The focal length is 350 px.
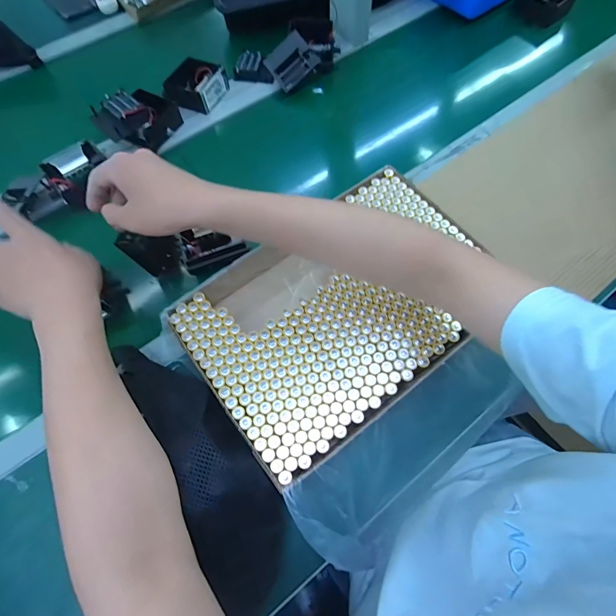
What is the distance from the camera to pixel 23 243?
1.202 feet

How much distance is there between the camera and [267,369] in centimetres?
40.1

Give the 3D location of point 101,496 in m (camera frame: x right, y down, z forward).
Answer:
(-0.156, 0.144, 0.266)

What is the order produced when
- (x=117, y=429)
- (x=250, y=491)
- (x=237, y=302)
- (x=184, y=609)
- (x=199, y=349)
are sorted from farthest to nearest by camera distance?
(x=237, y=302)
(x=199, y=349)
(x=250, y=491)
(x=117, y=429)
(x=184, y=609)

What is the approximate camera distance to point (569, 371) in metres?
0.235

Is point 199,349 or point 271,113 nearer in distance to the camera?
point 199,349

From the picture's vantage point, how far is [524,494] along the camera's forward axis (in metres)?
0.264

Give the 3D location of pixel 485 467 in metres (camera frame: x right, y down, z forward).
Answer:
(0.241, 0.217, 0.459)

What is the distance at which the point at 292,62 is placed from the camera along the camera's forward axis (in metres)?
0.655

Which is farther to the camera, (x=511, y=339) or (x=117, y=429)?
(x=117, y=429)

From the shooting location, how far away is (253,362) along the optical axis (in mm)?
404

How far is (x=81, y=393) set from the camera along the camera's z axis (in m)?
0.302

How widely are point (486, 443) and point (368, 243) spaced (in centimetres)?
36.5

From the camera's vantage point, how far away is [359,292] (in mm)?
435

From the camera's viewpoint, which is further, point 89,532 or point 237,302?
point 237,302

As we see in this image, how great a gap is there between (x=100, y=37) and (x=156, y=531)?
97.8 centimetres

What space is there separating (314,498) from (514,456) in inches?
12.32

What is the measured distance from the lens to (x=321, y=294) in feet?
1.429

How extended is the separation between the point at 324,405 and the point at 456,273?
195 millimetres

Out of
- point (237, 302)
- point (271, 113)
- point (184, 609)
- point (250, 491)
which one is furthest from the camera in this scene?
point (271, 113)

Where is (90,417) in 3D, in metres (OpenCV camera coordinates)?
(-0.180, 0.091, 0.293)

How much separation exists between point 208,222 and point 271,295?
154 mm

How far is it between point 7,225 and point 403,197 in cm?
46.5
